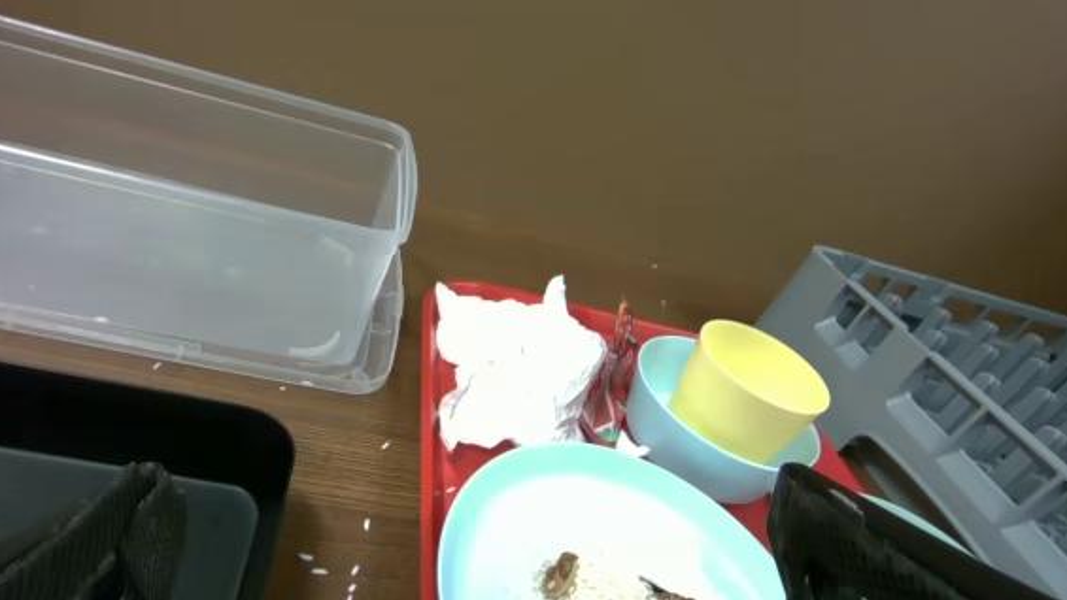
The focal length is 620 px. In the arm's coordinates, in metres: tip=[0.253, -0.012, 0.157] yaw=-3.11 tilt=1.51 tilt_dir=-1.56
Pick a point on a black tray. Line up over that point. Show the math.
Black tray: at (4, 438)
Where the gripper would land: below the image
Gap right in the image ≈ -0.158 m
Gap up in the image ≈ 0.125 m
Image right, in the arm's axes = (cos(yaw), sin(yaw)) = (cos(-3.11), sin(-3.11)) = (-1.000, -0.032)
Image up, in the arm's axes = (-sin(yaw), cos(yaw)) = (0.032, -1.000)
Move = gap right × image right + gap up × image up = -0.158 × (-1.000, -0.032) + 0.125 × (0.032, -1.000) = (0.162, -0.120) m
New position = tip + move = (0.253, -0.012) + (0.162, -0.120) = (0.415, -0.132) m
Length of the move = √(0.162² + (-0.120)²) = 0.202 m
Lined up before moving (within 0.02 m)? 0.202 ≥ 0.02, so no
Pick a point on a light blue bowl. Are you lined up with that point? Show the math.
Light blue bowl: at (733, 478)
Where the gripper would land: below the image
Gap right in the image ≈ 0.195 m
Gap up in the image ≈ 0.176 m
Image right, in the arm's axes = (cos(yaw), sin(yaw)) = (cos(-3.11), sin(-3.11)) = (-1.000, -0.032)
Image up, in the arm's axes = (-sin(yaw), cos(yaw)) = (0.032, -1.000)
Move = gap right × image right + gap up × image up = 0.195 × (-1.000, -0.032) + 0.176 × (0.032, -1.000) = (-0.189, -0.182) m
New position = tip + move = (0.253, -0.012) + (-0.189, -0.182) = (0.064, -0.194) m
Length of the move = √((-0.189)² + (-0.182)²) = 0.262 m
Lined up (within 0.02 m)? 0.262 ≥ 0.02, so no
